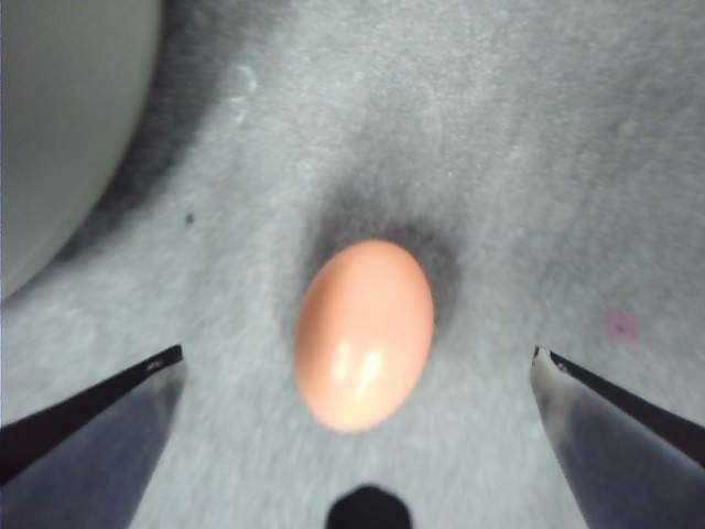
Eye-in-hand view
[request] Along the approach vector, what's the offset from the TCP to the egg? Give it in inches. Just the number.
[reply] 0.6
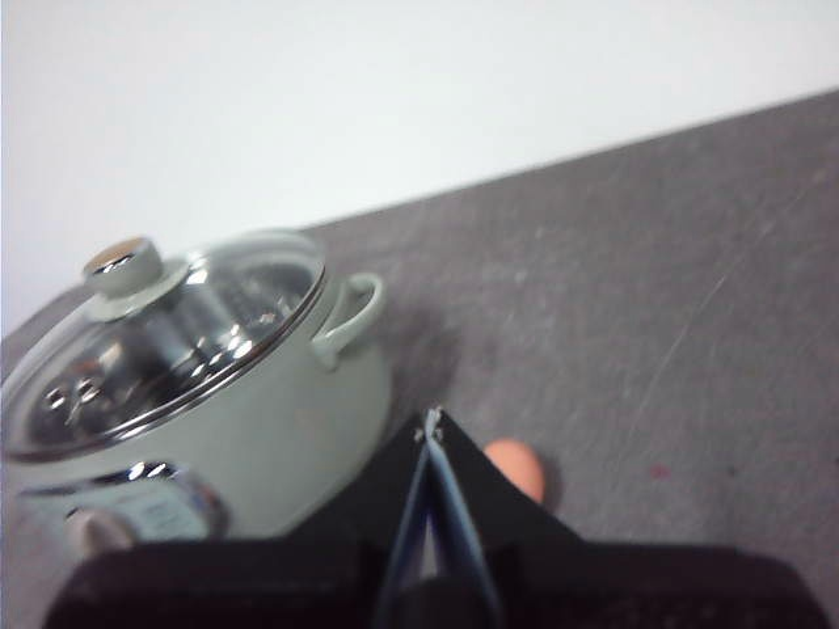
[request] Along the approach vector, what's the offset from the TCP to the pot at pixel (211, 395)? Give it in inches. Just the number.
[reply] 6.2
